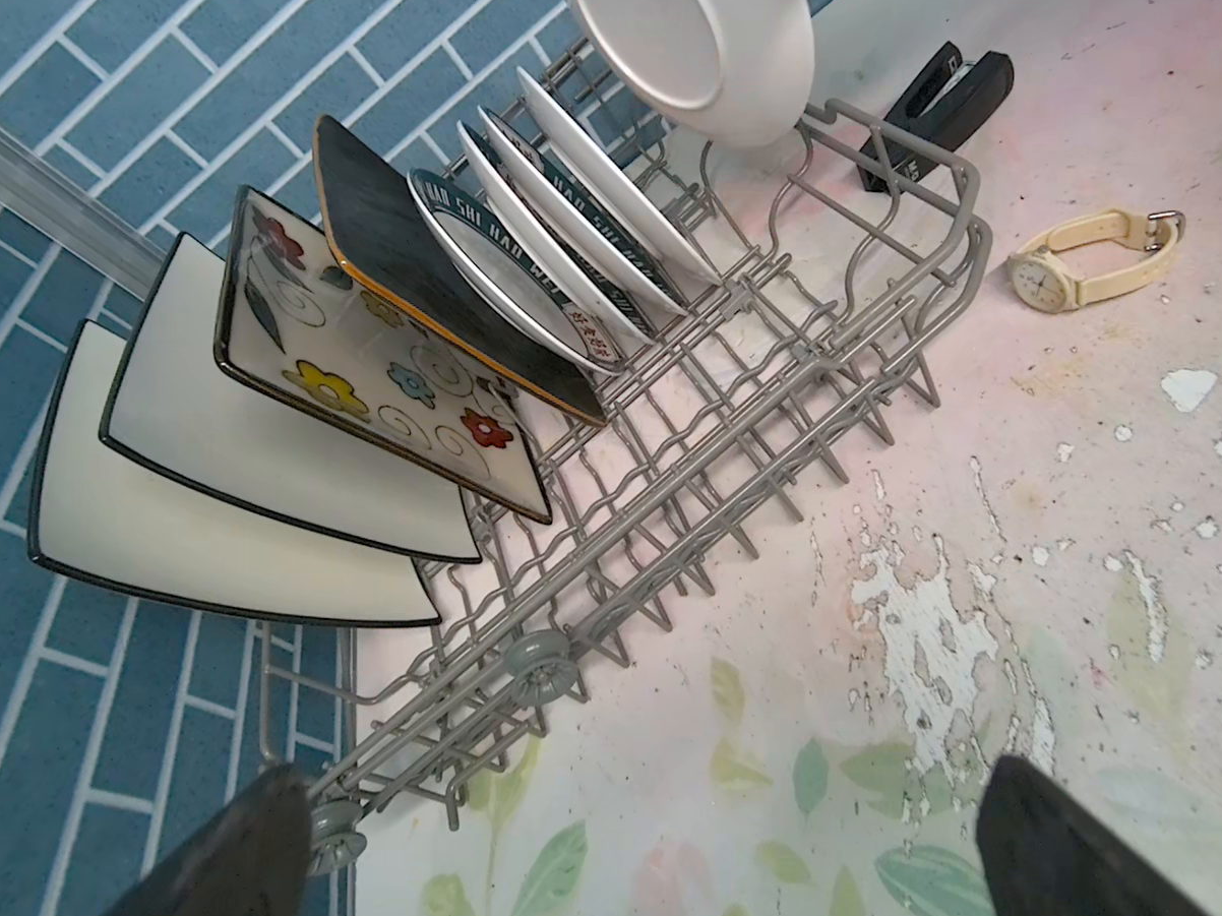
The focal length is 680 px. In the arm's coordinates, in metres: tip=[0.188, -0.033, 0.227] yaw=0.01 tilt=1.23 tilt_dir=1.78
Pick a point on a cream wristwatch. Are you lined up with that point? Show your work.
Cream wristwatch: at (1090, 256)
Spot straight below the gripper: (947, 909)
Gap right in the picture ~ 0.139 m
Gap up in the picture ~ 0.245 m
Picture right, in the arm's axes = (cos(yaw), sin(yaw)) = (cos(0.01), sin(0.01)) = (1.000, 0.010)
Picture up, in the arm's axes = (-sin(yaw), cos(yaw)) = (-0.010, 1.000)
Move = gap right * picture right + gap up * picture up = 0.139 * (1.000, 0.010) + 0.245 * (-0.010, 1.000) = (0.137, 0.246) m
New position = tip + move = (0.188, -0.033) + (0.137, 0.246) = (0.325, 0.213) m
Distance to move = sqrt(0.137**2 + 0.246**2) = 0.282 m
Lined up (within 0.02 m)? 0.282 >= 0.02, so no
